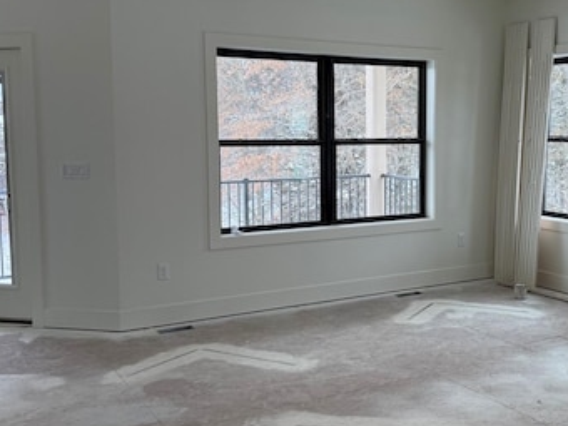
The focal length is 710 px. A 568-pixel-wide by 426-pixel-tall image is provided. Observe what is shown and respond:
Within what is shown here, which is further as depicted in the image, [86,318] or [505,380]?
[86,318]

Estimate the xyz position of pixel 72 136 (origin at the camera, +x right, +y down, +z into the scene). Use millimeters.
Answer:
(-1481, -551, 5297)

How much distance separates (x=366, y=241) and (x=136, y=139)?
82.9 inches

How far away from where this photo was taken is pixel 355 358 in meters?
4.52

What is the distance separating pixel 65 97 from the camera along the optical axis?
5.28 meters

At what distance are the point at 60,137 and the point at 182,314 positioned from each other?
1.56 m

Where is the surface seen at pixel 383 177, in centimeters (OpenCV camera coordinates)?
(90, -32, 631)

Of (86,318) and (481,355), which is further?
(86,318)

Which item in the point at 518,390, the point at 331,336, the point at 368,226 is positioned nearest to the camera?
the point at 518,390

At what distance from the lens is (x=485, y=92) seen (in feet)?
21.3

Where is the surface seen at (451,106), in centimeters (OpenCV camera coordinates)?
(154, -98, 636)

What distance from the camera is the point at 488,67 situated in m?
6.47

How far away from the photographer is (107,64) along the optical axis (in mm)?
5159

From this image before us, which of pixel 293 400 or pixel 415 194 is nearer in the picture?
pixel 293 400

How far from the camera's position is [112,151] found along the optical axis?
5.22 m

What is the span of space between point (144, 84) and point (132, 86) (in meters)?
0.08

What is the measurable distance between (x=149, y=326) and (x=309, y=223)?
1.52 m

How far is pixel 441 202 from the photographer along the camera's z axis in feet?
21.1

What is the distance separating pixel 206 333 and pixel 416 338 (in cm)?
149

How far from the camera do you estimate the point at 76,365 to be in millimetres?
4623

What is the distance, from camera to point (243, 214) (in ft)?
18.9

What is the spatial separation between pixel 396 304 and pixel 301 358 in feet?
5.00

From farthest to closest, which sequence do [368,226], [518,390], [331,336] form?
[368,226] → [331,336] → [518,390]
